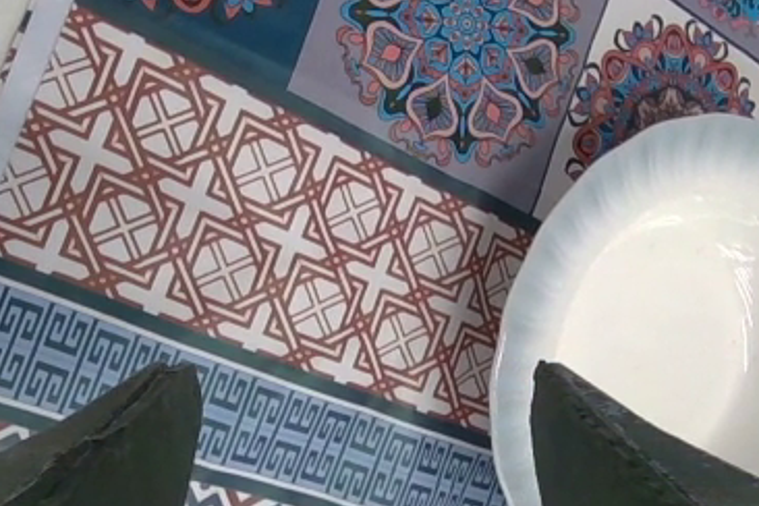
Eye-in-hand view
Q1. Suppose you stand behind the camera facing the same way. Which shoulder, left or right, is the plate at pixel [697, 274] closer to?
A1. Right

Q2. Pushing the plate at pixel [697, 274] from its left side in the image, would it travel toward the edge or the middle of the photo?
A2. The edge

